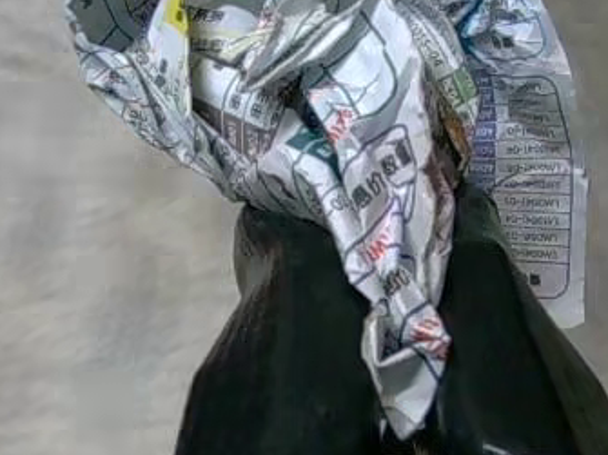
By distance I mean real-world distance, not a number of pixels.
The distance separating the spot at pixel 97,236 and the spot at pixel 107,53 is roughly 45.2 cm.
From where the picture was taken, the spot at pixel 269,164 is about 7.5 cm away.
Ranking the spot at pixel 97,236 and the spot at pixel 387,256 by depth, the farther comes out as the spot at pixel 97,236.
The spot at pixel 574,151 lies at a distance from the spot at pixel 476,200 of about 3.7 cm.
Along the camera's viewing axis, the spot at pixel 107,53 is 8.2 cm out.
